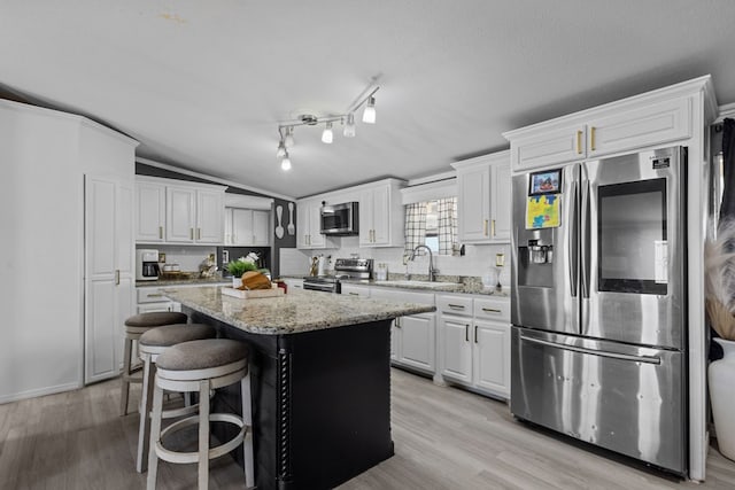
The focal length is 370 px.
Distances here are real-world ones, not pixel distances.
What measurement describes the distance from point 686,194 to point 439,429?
2.08 metres

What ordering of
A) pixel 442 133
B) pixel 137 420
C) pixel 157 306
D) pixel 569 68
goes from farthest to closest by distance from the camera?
pixel 157 306 → pixel 442 133 → pixel 137 420 → pixel 569 68

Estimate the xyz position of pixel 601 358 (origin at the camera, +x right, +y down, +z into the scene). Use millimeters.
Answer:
(1426, 694, 2254)

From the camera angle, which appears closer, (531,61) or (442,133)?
(531,61)

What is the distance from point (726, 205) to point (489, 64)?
1.87 metres

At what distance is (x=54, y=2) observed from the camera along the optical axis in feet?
6.70

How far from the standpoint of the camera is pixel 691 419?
2.02 meters

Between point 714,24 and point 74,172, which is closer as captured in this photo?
point 714,24

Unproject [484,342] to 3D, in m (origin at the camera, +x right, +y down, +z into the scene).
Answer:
(0.99, 0.83, 3.13)

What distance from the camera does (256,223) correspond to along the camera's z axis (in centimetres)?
610

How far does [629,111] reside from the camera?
224 cm

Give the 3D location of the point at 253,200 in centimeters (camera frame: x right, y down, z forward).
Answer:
(-184, -72, 596)

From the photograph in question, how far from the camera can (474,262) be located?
4.01 metres

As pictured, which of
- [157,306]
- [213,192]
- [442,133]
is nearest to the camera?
[442,133]

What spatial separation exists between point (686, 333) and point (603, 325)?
383 millimetres

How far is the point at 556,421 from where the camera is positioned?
245 cm

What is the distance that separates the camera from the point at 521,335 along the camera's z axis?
8.66 ft

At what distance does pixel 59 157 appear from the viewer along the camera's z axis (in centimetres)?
330

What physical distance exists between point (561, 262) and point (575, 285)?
171 millimetres

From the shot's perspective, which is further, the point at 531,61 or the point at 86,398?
the point at 86,398

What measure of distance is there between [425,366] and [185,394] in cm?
212

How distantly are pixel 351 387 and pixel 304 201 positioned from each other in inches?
179

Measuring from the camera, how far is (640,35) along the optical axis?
1.85 metres
